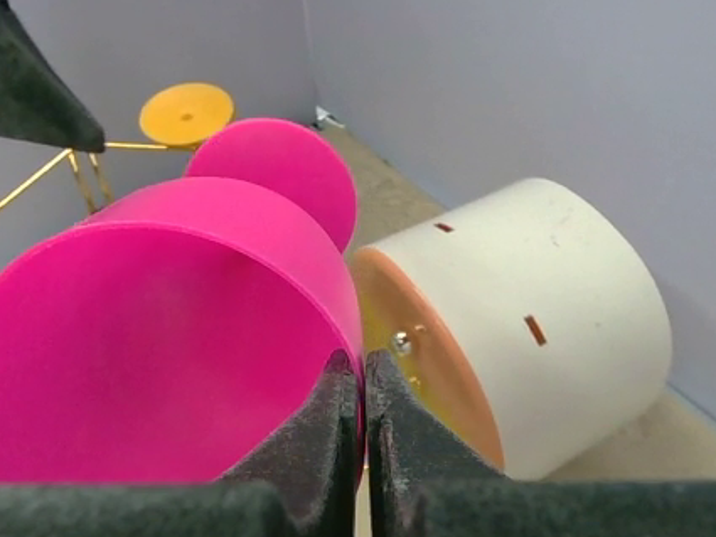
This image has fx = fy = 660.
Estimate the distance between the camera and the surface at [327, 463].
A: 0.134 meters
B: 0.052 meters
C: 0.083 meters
C
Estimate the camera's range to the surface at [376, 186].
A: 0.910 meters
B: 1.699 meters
A
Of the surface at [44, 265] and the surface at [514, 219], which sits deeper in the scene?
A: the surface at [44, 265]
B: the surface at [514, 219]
B
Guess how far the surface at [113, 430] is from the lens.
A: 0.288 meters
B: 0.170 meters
B
